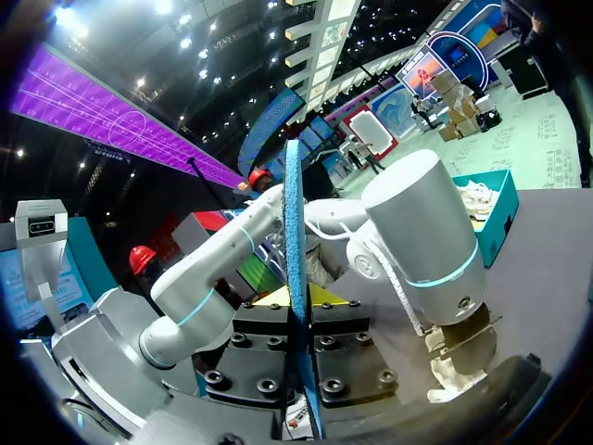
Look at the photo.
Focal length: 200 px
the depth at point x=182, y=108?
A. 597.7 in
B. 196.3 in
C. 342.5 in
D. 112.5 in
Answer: B.
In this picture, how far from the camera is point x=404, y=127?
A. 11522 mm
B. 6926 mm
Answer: B.
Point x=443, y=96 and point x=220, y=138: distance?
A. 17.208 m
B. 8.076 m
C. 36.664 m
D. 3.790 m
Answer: B.
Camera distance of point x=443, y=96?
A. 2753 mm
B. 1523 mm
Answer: A.
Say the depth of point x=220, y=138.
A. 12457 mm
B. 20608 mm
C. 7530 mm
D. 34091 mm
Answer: C.
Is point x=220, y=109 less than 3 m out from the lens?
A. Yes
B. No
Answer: B.
